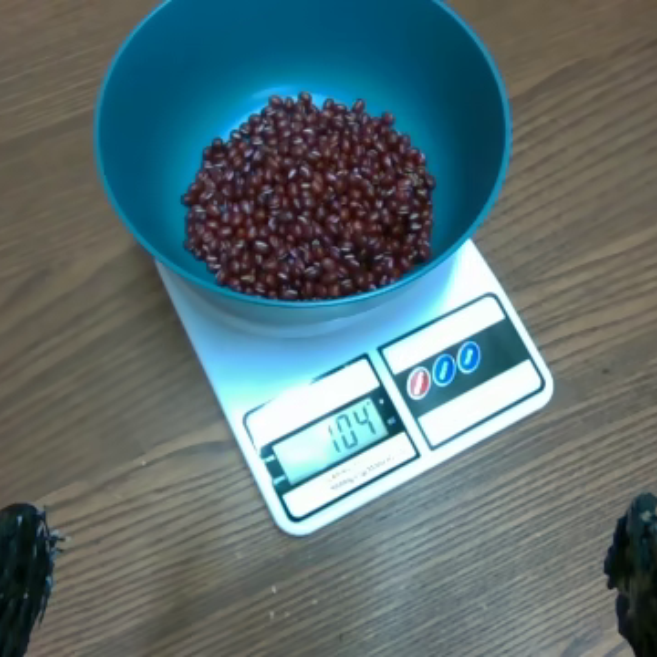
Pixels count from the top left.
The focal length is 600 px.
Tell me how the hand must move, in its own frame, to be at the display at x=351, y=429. right: 0.6 cm, down: 9.6 cm, forward: 16.5 cm
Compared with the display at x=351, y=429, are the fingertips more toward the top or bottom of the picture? bottom
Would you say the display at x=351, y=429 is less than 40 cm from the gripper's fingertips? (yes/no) yes
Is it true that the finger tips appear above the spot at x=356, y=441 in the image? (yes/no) no
